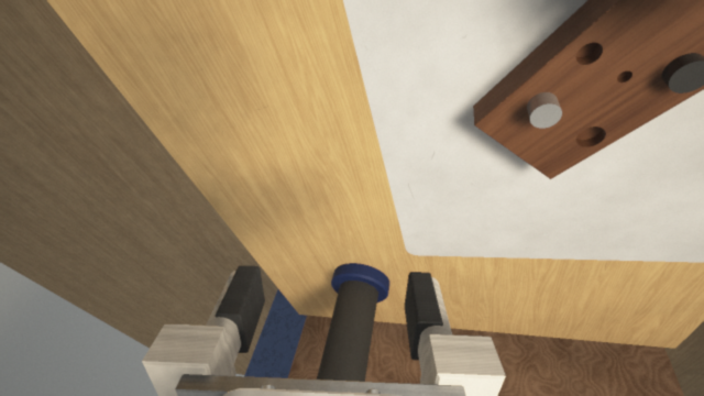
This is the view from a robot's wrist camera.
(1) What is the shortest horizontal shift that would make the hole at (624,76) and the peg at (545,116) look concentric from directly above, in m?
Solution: 0.046
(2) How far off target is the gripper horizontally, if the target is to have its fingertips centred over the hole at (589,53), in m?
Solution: 0.138
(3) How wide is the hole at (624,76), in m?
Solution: 0.008
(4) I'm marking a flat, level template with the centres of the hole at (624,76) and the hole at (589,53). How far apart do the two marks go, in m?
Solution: 0.029
